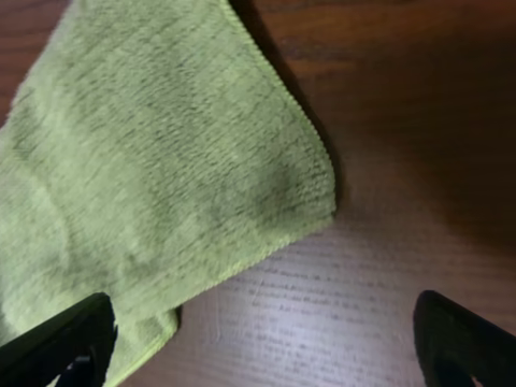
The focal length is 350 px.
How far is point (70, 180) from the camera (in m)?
0.18
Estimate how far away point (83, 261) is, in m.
0.18
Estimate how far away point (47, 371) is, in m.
0.07
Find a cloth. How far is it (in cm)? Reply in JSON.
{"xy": [151, 175], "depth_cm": 16.3}
